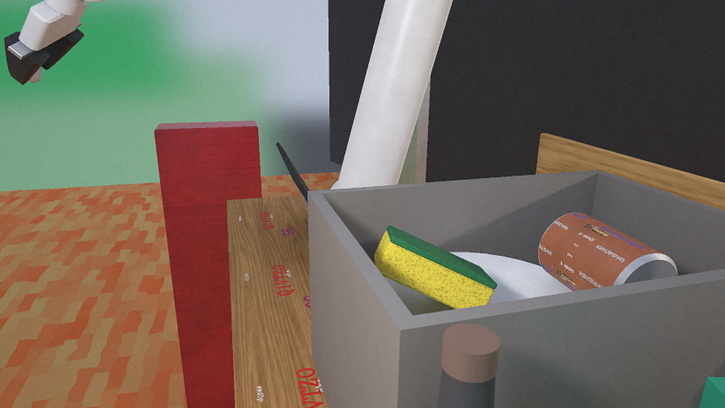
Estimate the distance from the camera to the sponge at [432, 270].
Looks like 18.2 inches.

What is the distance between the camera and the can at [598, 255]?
Around 17.9 inches.

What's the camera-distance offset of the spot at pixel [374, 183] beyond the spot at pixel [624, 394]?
It's 12.0 inches deeper.

